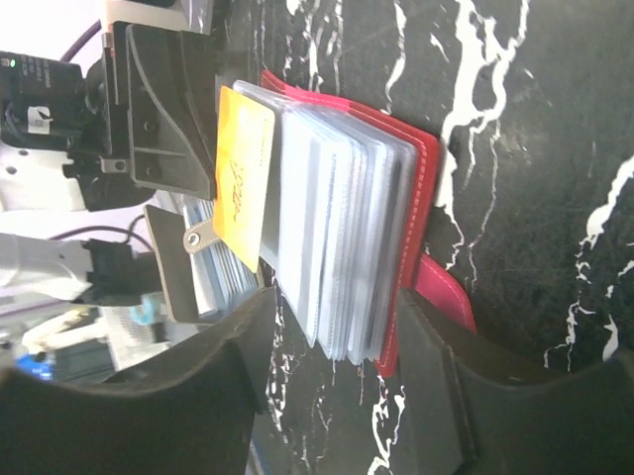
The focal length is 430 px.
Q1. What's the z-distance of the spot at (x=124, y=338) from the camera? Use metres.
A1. 1.171 metres, roughly.

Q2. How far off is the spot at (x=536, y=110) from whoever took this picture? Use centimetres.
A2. The camera is 10.6 centimetres from the spot at (x=536, y=110).

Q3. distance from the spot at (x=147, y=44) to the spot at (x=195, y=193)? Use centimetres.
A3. That's roughly 10.0 centimetres.

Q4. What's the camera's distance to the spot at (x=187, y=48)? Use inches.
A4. I'd estimate 11.2 inches.

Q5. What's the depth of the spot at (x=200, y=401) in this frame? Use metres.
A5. About 0.076 metres.

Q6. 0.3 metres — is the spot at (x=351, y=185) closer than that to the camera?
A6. yes

